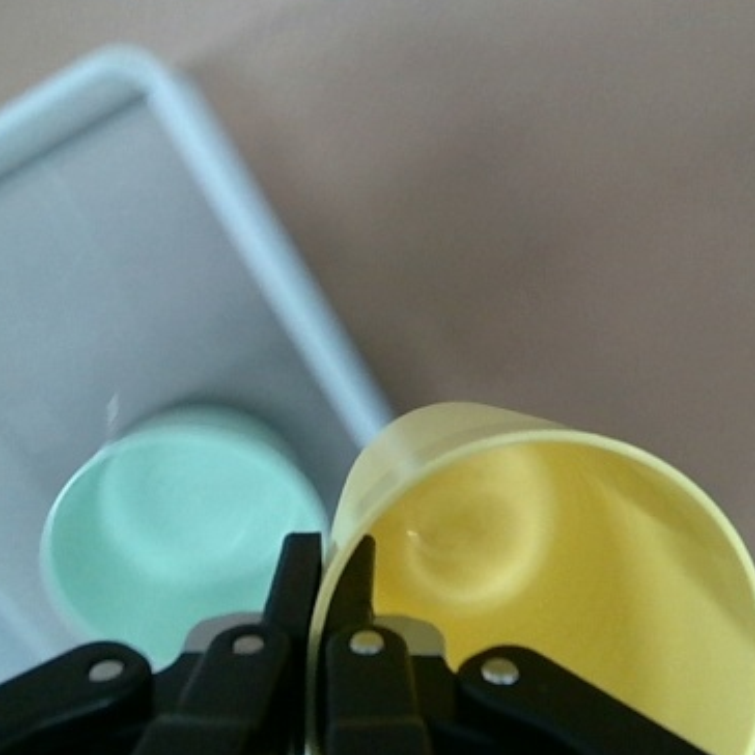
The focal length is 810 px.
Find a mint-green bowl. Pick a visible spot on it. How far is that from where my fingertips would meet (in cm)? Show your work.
Where the fingertips would meet: pixel (327, 580), depth ≈ 16.4 cm
Mint-green bowl: pixel (173, 527), depth ≈ 39.2 cm
Ahead = object depth - fingertip depth = 39.2 - 16.4 = 22.8 cm
Right of the fingertips ≈ -9.0 cm
Down from the fingertips ≈ 6.1 cm
Total distance = √(ahead² + right² + down²) = √(22.8² + (-9.0)² + 6.1²) = 25.3 cm
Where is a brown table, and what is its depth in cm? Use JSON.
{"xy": [641, 81], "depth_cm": 35.0}
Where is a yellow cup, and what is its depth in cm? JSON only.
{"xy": [569, 569], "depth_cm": 19.4}
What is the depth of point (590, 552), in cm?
18.9
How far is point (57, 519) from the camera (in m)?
0.351
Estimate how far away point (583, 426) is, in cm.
39.7
